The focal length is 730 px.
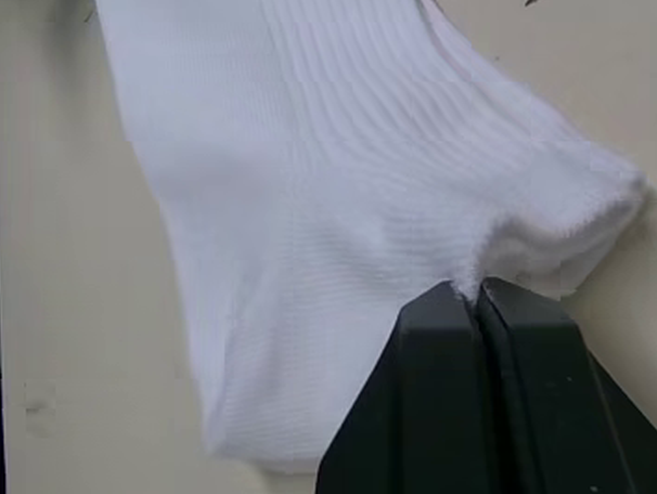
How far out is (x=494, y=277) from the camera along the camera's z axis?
4.04 inches

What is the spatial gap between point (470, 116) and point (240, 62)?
0.064m

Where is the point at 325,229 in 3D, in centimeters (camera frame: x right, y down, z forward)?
(0.0, -0.3, 13.4)

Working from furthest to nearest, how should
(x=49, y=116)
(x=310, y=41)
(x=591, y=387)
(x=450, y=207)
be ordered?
(x=49, y=116), (x=310, y=41), (x=450, y=207), (x=591, y=387)

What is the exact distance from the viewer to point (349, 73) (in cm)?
15.8

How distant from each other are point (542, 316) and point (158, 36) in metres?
0.148

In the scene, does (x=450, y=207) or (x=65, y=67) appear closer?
(x=450, y=207)

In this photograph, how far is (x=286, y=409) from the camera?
0.422 ft

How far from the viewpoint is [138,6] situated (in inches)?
7.90

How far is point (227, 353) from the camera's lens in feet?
0.462

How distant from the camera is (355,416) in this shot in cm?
7.0

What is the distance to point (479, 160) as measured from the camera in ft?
0.426

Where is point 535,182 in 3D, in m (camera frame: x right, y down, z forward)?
(0.035, -0.011, 0.118)

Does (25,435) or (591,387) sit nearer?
(591,387)

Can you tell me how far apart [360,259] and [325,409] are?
2.6cm

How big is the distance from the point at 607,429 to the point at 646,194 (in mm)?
76

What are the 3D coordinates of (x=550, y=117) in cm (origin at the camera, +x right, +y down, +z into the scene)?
(4.2, -2.4, 13.4)

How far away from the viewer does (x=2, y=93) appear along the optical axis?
0.260 metres

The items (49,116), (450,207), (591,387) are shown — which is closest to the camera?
(591,387)

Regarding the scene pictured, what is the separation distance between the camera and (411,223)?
4.58 inches

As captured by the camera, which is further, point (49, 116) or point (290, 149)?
point (49, 116)

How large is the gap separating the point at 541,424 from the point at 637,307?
2.58 inches
